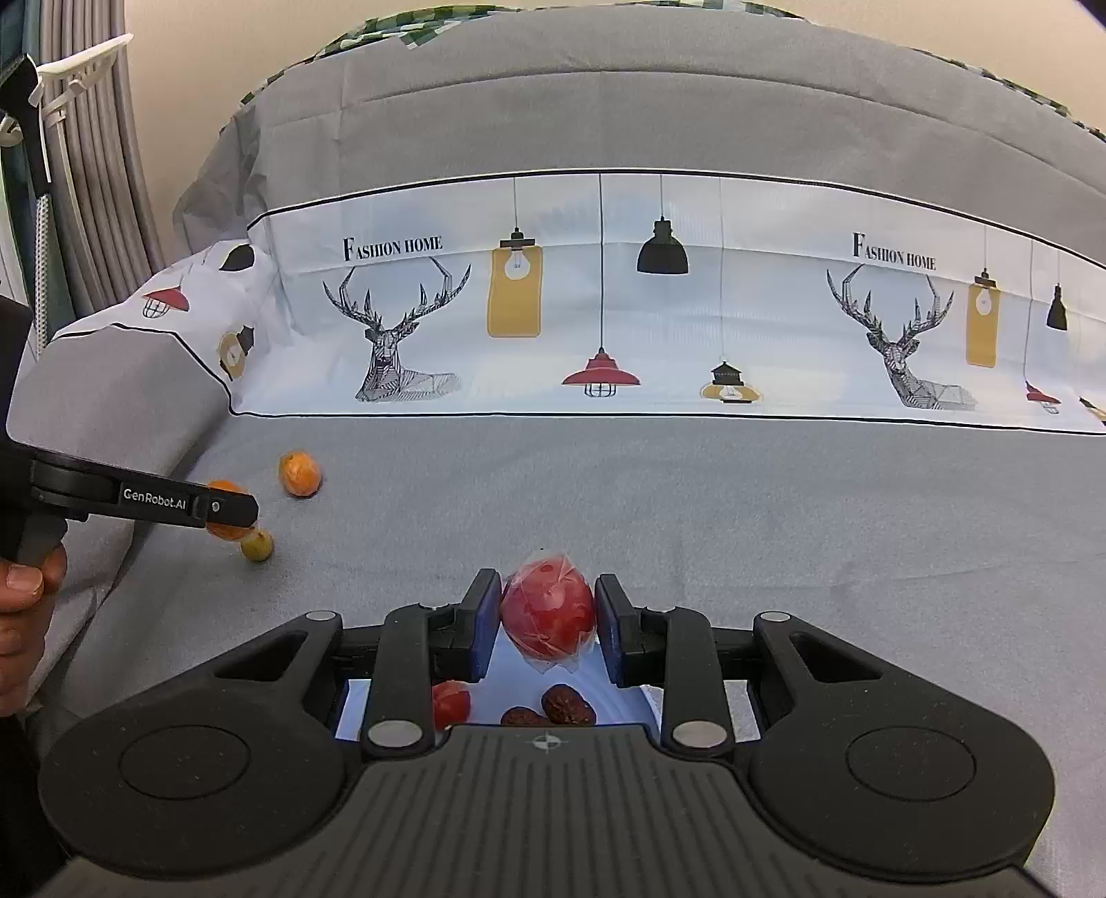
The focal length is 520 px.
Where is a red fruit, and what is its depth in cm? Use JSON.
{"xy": [547, 612], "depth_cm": 13.1}
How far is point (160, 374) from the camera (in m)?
0.43
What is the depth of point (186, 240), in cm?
68.8
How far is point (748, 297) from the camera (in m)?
0.53
